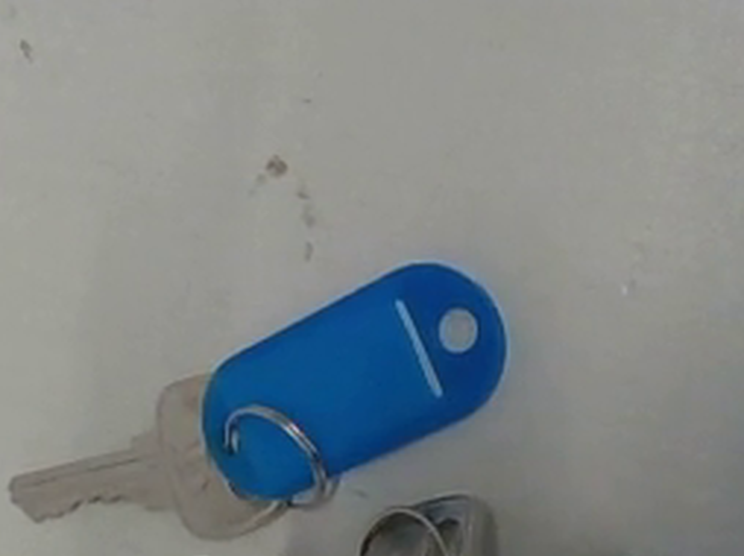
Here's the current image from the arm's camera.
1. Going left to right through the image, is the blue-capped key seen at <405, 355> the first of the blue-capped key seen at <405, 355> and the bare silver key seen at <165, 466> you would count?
no
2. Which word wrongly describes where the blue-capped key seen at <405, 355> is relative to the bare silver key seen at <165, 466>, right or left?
left
